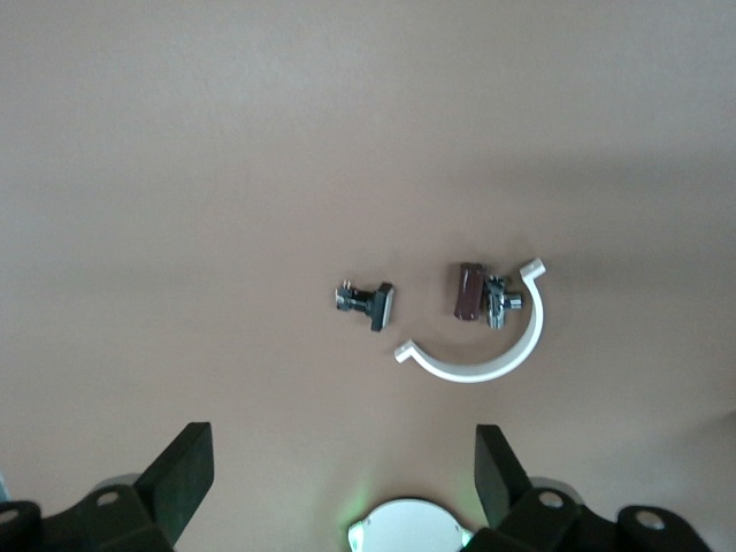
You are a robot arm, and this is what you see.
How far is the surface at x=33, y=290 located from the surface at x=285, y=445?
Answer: Best guess: 387 millimeters.
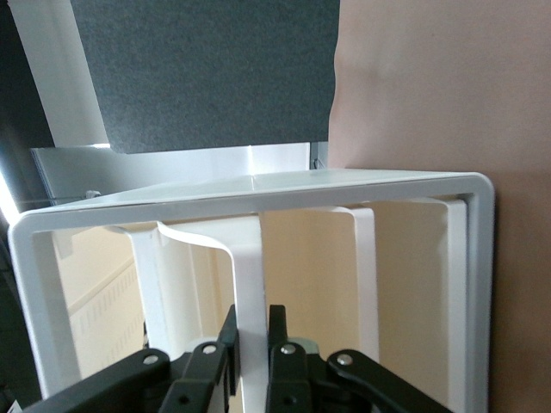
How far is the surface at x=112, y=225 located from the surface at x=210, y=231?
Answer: Best guess: 72 millimeters.
